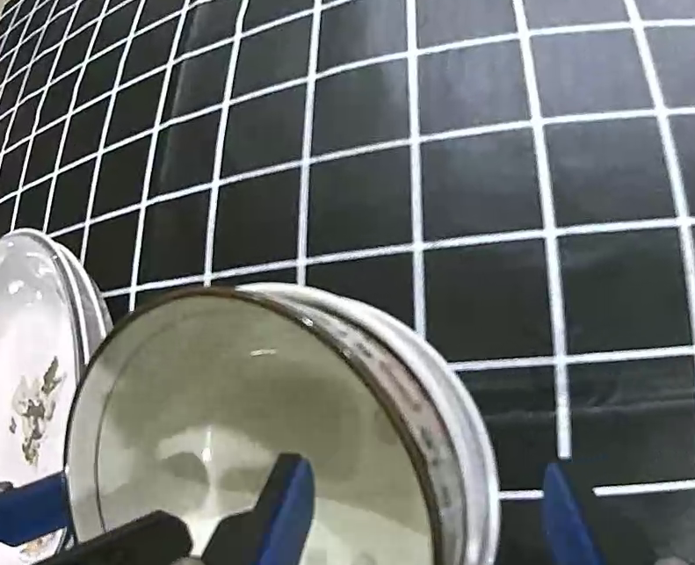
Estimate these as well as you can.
1. Give an estimate of the distance between the spot at pixel (x=681, y=21) and the spot at pixel (x=661, y=205).
a. 2.1 inches
b. 4.3 inches
b
2. Guess how far the spot at pixel (x=661, y=205) is from the lens.
a. 4.3 inches
b. 7.8 inches
b
3. Between the spot at pixel (x=230, y=95) and the spot at pixel (x=432, y=46), which is at greater depth?
a. the spot at pixel (x=230, y=95)
b. the spot at pixel (x=432, y=46)
a
